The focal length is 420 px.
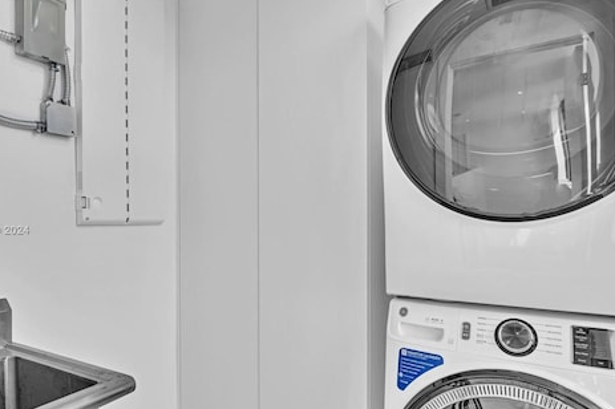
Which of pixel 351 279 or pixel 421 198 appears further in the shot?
pixel 351 279

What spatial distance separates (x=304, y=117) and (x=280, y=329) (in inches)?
33.2

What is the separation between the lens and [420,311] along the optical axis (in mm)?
1260

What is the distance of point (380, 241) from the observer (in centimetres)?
157

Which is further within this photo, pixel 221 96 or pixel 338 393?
pixel 221 96

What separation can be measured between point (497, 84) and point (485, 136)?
0.14 m

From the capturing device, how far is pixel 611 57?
1.09 meters

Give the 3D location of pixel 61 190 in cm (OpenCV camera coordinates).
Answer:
(-90, -5, 150)

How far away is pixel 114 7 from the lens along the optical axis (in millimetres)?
1726

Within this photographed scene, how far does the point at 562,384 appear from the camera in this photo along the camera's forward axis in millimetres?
1029

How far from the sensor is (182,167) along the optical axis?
6.49 ft

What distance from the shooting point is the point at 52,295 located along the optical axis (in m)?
1.45

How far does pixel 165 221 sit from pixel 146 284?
303 millimetres

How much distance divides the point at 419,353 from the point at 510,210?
47 cm

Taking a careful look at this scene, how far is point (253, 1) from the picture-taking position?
1.80 meters

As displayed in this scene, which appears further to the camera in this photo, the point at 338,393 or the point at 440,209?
the point at 338,393

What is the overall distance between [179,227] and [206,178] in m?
0.29

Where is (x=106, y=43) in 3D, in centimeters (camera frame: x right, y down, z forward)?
(-80, -64, 168)

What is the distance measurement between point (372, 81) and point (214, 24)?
0.82 meters

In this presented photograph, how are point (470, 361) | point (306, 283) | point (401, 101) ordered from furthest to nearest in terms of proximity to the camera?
point (306, 283) → point (401, 101) → point (470, 361)

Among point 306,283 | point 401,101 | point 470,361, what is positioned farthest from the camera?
point 306,283

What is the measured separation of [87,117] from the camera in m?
1.57

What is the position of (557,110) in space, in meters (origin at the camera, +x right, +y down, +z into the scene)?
(0.64, -0.24, 1.14)
